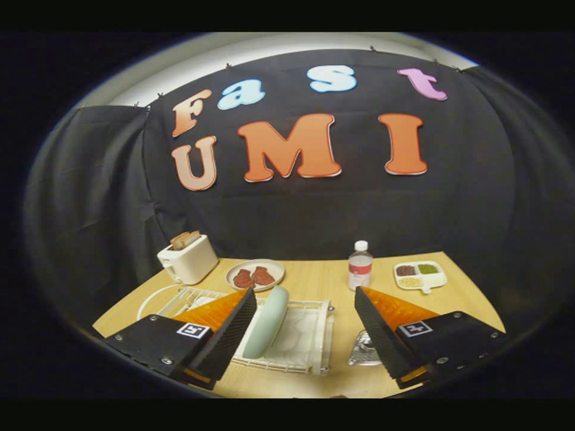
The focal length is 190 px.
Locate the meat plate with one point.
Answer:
[255, 275]

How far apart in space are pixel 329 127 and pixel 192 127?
57.1 centimetres

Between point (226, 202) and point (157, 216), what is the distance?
441 mm

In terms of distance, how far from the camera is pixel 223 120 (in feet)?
2.108

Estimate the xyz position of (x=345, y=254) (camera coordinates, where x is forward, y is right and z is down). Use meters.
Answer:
(0.674, 0.216, 0.142)

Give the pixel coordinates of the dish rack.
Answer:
(308, 342)

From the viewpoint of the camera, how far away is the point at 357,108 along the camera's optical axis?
521mm

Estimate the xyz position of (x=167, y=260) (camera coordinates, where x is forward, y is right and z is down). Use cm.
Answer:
(50.3, -38.4, 13.4)

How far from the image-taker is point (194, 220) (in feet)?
2.661

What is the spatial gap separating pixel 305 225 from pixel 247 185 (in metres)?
0.262

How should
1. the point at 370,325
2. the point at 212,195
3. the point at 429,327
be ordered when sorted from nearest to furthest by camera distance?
1. the point at 429,327
2. the point at 370,325
3. the point at 212,195

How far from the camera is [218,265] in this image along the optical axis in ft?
2.376

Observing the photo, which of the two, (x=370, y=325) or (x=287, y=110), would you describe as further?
(x=287, y=110)

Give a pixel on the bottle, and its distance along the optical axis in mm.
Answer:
(360,266), 448 mm

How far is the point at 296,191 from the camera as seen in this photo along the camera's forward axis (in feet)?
2.151

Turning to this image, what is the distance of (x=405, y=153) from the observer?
1.717 feet

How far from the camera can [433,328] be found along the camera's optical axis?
0.192ft

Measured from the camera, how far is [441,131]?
0.453 m

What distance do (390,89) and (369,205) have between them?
0.430m

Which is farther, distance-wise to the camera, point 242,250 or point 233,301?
point 242,250
